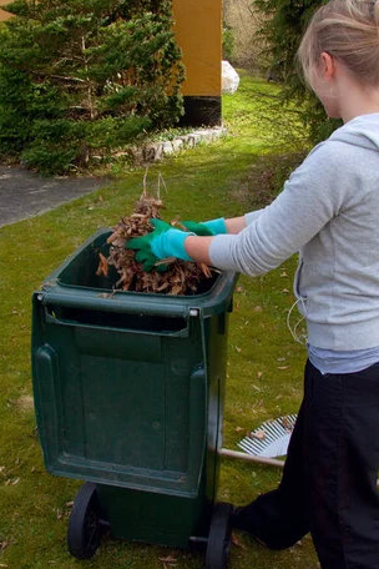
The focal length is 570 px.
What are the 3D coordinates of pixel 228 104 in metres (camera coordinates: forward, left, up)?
(12.11, -0.84, 3.84)

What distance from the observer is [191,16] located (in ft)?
28.8

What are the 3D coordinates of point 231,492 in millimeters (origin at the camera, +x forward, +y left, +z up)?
(2798, -205, -1018)

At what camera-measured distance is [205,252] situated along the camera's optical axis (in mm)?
1702

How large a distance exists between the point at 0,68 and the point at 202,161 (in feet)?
9.74

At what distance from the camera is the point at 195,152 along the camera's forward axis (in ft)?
28.7

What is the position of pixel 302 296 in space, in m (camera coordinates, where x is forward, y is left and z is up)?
(1.73, -0.34, -0.04)

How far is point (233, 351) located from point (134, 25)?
17.1 ft

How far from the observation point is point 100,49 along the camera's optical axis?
22.9ft

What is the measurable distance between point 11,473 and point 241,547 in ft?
3.96

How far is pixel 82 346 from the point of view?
1880mm

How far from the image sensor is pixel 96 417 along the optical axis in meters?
1.99

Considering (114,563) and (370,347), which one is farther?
(114,563)

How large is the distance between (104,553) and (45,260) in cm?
319

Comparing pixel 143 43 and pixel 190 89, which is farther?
pixel 190 89

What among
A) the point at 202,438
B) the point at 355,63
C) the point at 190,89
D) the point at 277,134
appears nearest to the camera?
the point at 355,63

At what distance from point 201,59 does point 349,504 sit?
8.36 meters

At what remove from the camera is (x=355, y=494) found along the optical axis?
6.00ft

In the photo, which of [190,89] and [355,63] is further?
[190,89]

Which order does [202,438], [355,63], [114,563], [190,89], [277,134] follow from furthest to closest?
1. [190,89]
2. [277,134]
3. [114,563]
4. [202,438]
5. [355,63]

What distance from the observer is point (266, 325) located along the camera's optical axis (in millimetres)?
4292

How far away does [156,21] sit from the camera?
820cm

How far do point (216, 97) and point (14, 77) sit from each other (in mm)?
3362
